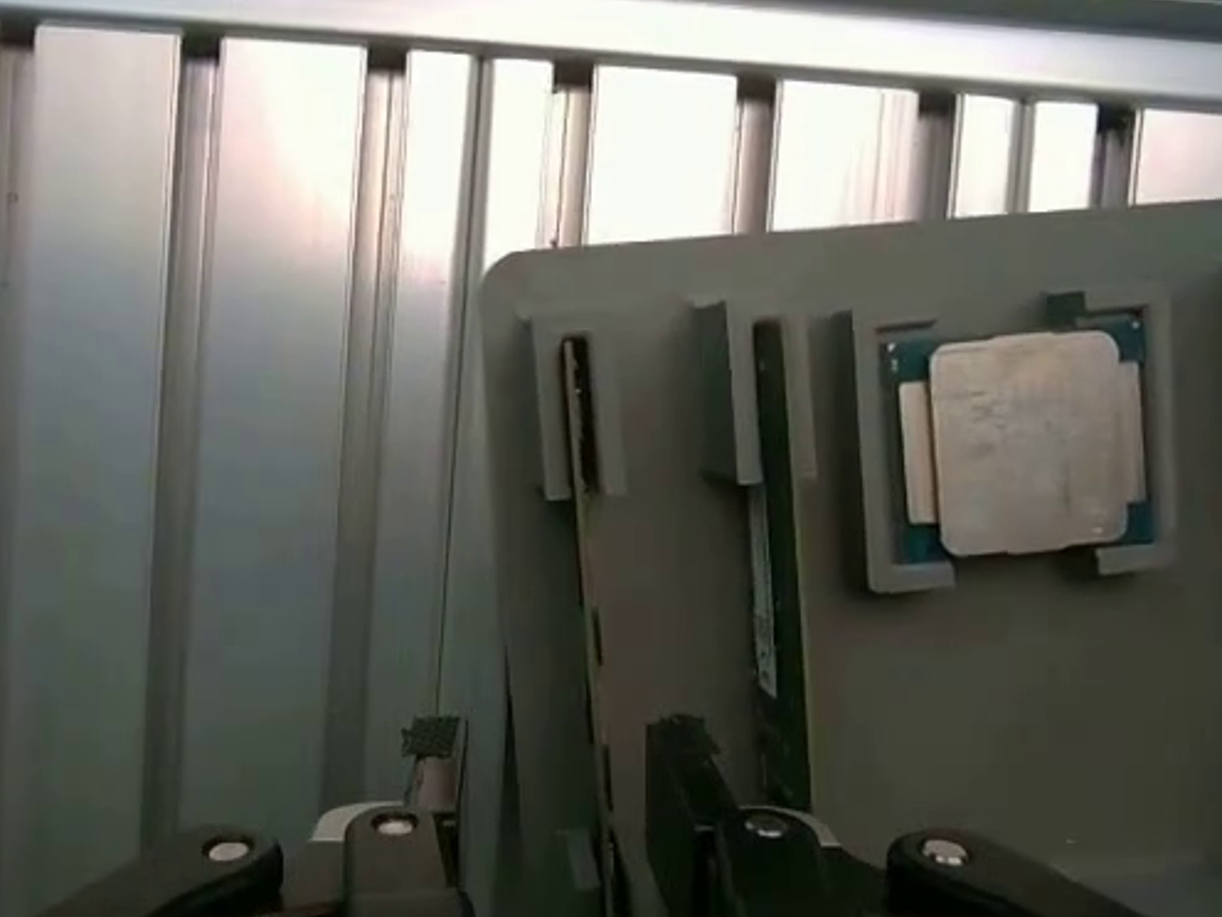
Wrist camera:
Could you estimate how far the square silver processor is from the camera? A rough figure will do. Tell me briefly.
Approximately 191 millimeters.
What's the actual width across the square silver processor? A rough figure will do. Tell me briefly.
It measures about 42 millimeters.
